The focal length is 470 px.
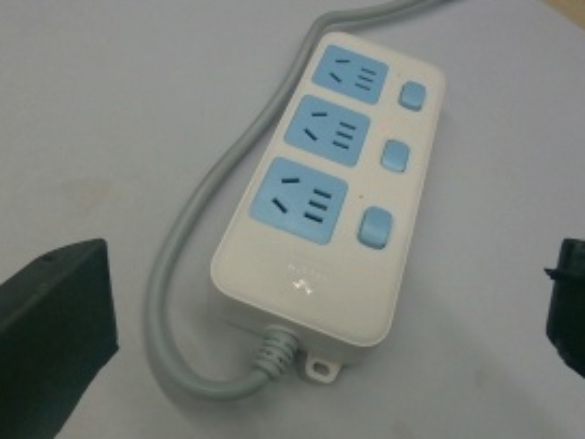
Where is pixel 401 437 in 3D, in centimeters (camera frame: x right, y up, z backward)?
(4.1, -8.3, -17.7)

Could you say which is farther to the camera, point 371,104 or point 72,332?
point 371,104

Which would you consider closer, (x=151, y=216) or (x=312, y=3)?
(x=151, y=216)

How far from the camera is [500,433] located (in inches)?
7.23

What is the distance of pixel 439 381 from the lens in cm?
19.1

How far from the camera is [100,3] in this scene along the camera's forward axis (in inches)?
10.93

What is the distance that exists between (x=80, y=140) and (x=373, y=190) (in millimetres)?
141

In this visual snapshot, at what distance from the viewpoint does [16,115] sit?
226 millimetres

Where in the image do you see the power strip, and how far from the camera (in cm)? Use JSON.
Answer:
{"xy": [340, 186], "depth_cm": 19.8}

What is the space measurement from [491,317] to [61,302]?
188mm

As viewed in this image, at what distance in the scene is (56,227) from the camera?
19.9cm

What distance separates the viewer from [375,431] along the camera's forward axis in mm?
176

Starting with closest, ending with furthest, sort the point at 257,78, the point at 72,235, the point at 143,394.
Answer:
the point at 143,394
the point at 72,235
the point at 257,78

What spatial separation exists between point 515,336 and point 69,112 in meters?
0.236

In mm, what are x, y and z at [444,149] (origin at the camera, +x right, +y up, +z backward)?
(84, 39, -260)

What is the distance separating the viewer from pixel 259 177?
0.638 feet

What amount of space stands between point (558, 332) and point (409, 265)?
0.422 ft

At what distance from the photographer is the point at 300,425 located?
0.569 ft
